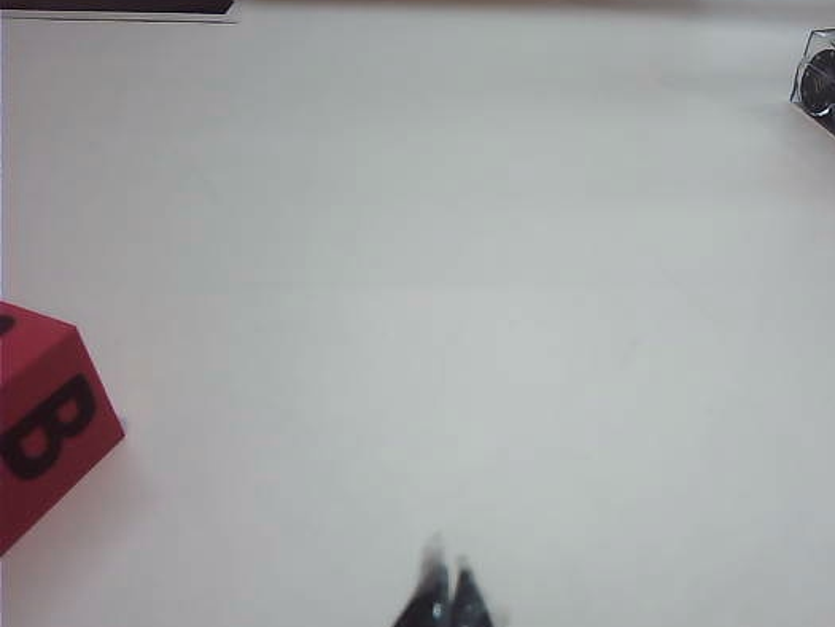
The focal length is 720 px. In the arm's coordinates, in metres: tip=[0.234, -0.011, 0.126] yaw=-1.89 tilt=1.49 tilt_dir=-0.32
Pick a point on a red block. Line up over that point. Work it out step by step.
Red block: pixel (58, 419)
Where the gripper would land: below the picture
Offset right in the picture ≈ -0.130 m
Offset up in the picture ≈ 0.098 m
Picture right, in the arm's axes = (cos(yaw), sin(yaw)) = (cos(-1.89), sin(-1.89)) = (-0.314, -0.949)
Picture up, in the arm's axes = (-sin(yaw), cos(yaw)) = (0.949, -0.314)
Move = offset right * picture right + offset up * picture up = -0.130 * (-0.314, -0.949) + 0.098 * (0.949, -0.314) = (0.134, 0.093) m
New position = tip + move = (0.234, -0.011) + (0.134, 0.093) = (0.368, 0.082) m
Distance to move = sqrt(0.134^2 + 0.093^2) = 0.163 m
Lined up to begin with (within 0.02 m)? 0.163 >= 0.02, so no
